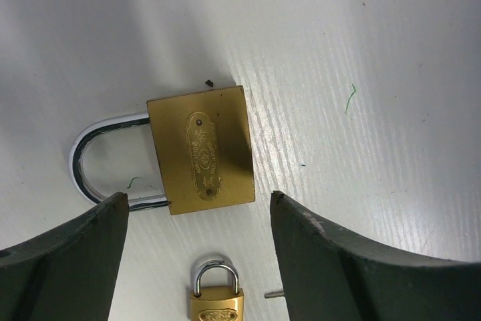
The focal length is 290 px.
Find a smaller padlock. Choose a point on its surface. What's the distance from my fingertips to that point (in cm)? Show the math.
Where the fingertips would meet: pixel (198, 197), depth ≈ 14.9 cm
Smaller padlock: pixel (216, 301), depth ≈ 19.3 cm
Forward = object depth - fingertip depth = 19.3 - 14.9 = 4.4 cm
Right of the fingertips ≈ 1.1 cm
Down from the fingertips ≈ 7.5 cm
Total distance = √(forward² + right² + down²) = √(4.4² + 1.1² + 7.5²) = 8.8 cm
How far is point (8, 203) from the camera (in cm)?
17.1
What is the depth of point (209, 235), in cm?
18.8
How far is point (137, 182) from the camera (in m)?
0.173
